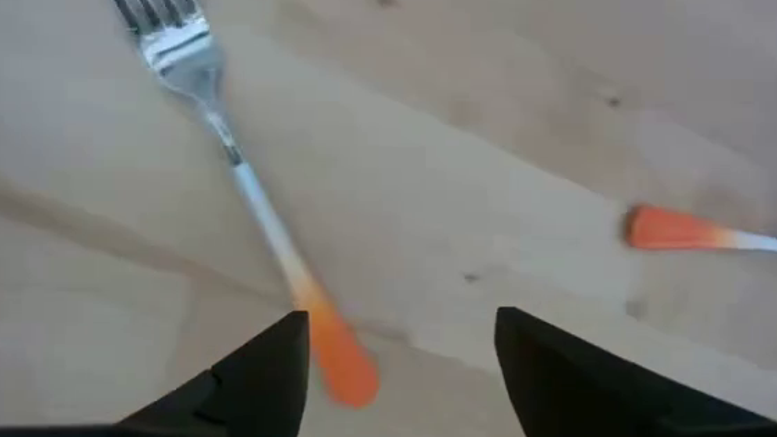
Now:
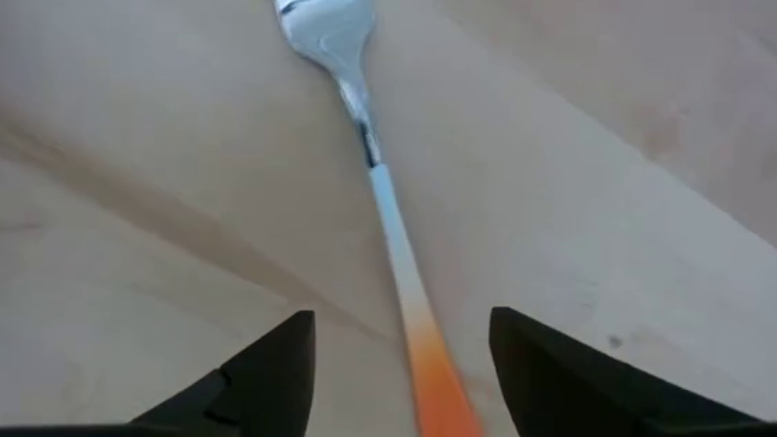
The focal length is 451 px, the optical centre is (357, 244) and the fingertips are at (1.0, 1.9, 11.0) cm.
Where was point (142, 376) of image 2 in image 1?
[77, 362]
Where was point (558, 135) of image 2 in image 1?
[383, 121]
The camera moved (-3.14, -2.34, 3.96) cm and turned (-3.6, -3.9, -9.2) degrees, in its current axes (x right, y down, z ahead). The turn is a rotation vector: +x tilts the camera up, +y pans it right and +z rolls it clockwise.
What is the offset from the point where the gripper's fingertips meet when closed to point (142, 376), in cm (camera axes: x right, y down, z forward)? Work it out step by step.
Same point in image 1: (77, 362)
Lens distortion: small
With the camera's turn undone = (77, 362) rotated by (3.6, 3.9, 9.2) degrees = (108, 287)
Parallax in y = 287 - 376 = -89 px
Pixels from centre = 287 - 244 = 43 px
Depth = (focal length * move down - pixels from centre * move ahead) / parallax = (451 * (-2.34) - 43 * 3.96) / (-89) = (-1055.34 - 170.28) / (-89) = -1225.62 / (-89) = 13.8 cm
Right of the camera = (x - centre x) * depth / focal length = (142 - 357) * 13.8 / 451 = -6.6 cm
Down from the camera = (y - centre y) * depth / focal length = (376 - 244) * 13.8 / 451 = 4.0 cm
Offset = (right, down, depth) - fingertips = (-6.6, 4.0, 13.8) - (1.0, 1.9, 11.0) = (-7.6, 2.1, 2.8) cm
If I closed now, would that point be between the fingertips? no
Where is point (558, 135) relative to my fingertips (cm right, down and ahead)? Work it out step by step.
Same point in image 1: (383, 121)
Lens distortion: small
With the camera's turn undone = (383, 121) rotated by (3.6, 3.9, 9.2) degrees = (437, 97)
Parallax in x = 437 - 558 = -121 px
Pixels from centre = 437 - 357 = 80 px
Depth = (focal length * move right - pixels from centre * move ahead) / parallax = (451 * (-3.14) - 80 * 3.96) / (-121) = (-1416.14 - 316.8) / (-121) = -1732.94 / (-121) = 14.3 cm
Right of the camera = (x - centre x) * depth / focal length = (558 - 357) * 14.3 / 451 = 6.4 cm
Down from the camera = (y - centre y) * depth / focal length = (135 - 244) * 14.3 / 451 = -3.5 cm
Offset = (right, down, depth) - fingertips = (6.4, -3.5, 14.3) - (1.0, 1.9, 11.0) = (5.4, -5.4, 3.3) cm
If I closed now, would that point be between the fingertips? no
